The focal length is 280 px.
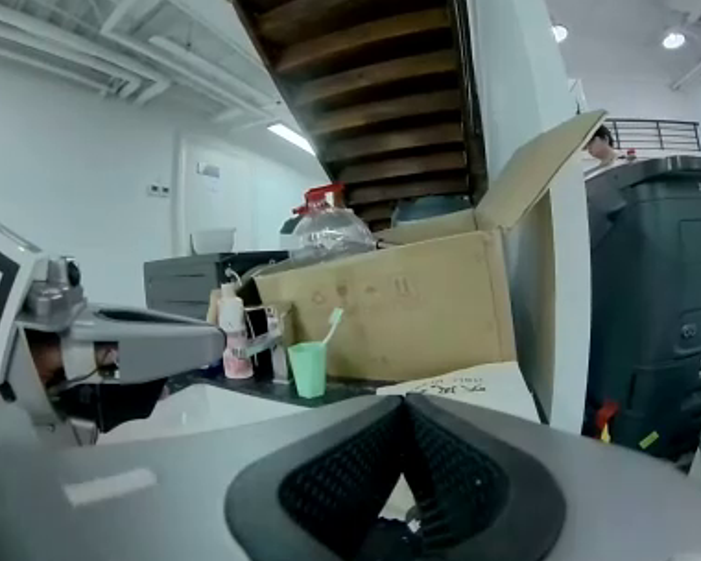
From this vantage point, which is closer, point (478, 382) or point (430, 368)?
point (478, 382)

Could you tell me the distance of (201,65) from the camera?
66.31 inches

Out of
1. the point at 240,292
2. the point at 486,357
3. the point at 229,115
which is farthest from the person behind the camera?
the point at 229,115

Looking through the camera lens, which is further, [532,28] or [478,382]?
[532,28]

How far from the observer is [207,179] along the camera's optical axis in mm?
2733

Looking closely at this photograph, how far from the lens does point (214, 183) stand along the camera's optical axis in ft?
9.258

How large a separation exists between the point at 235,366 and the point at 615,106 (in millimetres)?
5969

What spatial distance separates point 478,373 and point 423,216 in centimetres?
117.7

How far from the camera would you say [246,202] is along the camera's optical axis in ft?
10.521

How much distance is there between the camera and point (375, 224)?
2.787 meters

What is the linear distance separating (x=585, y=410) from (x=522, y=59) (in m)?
1.101

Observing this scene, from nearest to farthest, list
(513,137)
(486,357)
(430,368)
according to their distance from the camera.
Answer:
1. (486,357)
2. (430,368)
3. (513,137)

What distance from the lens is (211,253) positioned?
2.930ft

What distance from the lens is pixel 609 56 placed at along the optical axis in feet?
7.401

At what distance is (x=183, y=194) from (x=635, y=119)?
22.085ft

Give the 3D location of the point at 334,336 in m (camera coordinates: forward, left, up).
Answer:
(0.577, 0.034, -0.116)

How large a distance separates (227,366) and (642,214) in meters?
1.118

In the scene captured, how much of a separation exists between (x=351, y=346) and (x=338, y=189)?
0.412 m

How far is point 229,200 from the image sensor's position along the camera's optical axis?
301.1 centimetres

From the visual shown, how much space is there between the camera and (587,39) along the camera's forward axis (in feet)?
7.181

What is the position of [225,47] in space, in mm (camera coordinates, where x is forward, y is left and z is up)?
(1724, 1058, 1768)

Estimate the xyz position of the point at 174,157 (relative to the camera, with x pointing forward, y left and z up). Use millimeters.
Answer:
(2374, 1719, 1116)

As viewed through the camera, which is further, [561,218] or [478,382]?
[561,218]
